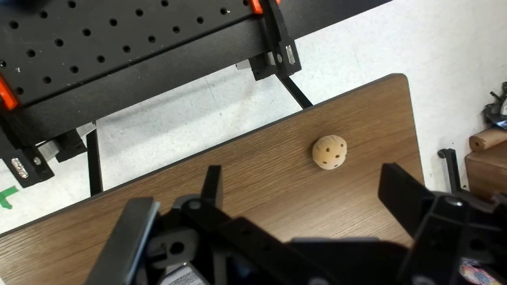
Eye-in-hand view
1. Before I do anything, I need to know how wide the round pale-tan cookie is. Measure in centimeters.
4.8 cm
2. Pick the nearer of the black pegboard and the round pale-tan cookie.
The black pegboard
